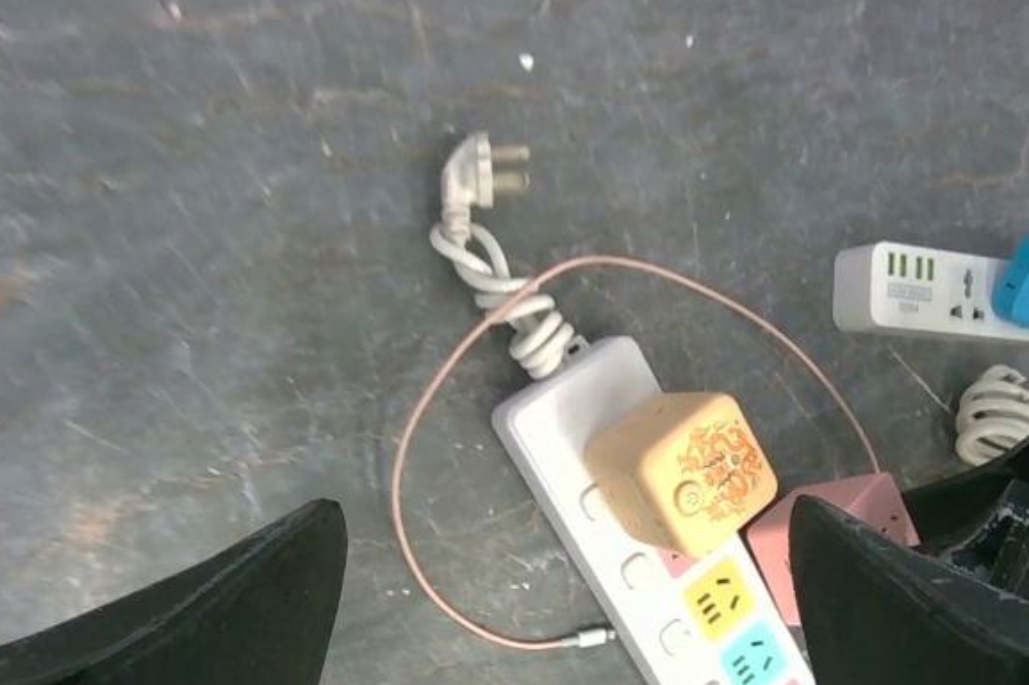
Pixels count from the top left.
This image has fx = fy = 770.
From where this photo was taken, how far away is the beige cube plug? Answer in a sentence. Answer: The distance from the camera to the beige cube plug comes out to 32.1cm.
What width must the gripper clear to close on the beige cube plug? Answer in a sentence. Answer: Side to side, the width of the beige cube plug is about 7.3cm.
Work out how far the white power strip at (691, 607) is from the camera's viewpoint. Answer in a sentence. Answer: The z-distance from the camera to the white power strip at (691, 607) is 39.4cm.
